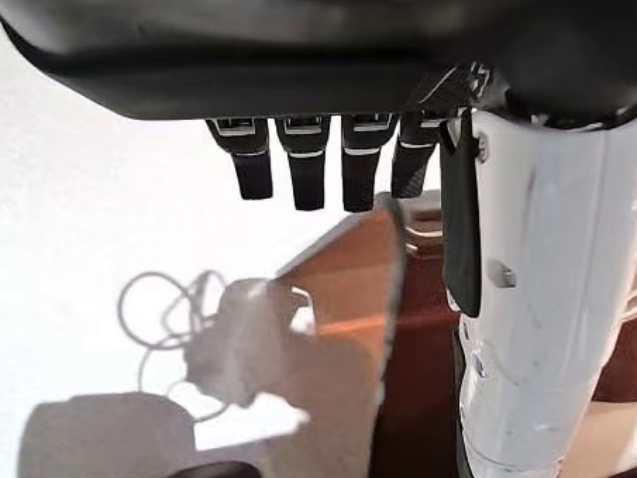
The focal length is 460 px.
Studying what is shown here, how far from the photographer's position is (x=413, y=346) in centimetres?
26.4

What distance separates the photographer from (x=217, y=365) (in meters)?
0.508

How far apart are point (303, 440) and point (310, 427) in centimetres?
1.5

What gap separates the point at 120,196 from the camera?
55.4 centimetres

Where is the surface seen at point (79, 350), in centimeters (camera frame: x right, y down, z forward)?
(-24.7, 11.6, 48.2)

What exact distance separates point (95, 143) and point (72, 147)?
0.025 metres

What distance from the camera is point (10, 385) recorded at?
45.7 cm

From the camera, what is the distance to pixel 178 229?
55.6 centimetres

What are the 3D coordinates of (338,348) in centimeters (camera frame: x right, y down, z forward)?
(2.5, 13.2, 54.8)

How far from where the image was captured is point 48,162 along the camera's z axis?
54.9 cm

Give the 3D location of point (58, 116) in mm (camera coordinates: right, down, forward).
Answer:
(-321, -152, 576)

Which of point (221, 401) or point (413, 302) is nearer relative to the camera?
point (413, 302)

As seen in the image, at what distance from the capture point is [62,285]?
1.646ft

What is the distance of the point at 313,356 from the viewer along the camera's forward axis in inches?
21.17

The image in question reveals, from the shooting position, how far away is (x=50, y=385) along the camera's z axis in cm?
46.5

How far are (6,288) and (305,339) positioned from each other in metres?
0.322

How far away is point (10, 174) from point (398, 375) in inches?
19.78

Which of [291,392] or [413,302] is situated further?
[291,392]

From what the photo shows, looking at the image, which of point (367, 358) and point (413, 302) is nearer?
point (413, 302)

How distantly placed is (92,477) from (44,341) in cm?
14.2

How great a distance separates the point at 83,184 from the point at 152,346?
0.694ft
